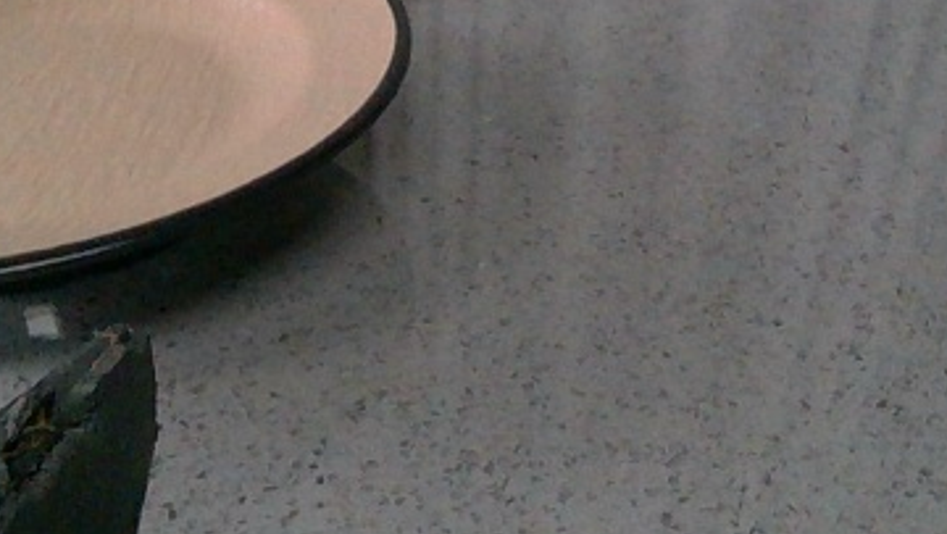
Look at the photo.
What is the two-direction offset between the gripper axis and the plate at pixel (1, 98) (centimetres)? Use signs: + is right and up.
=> -15.8, -8.9
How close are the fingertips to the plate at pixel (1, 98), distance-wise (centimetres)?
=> 28.1
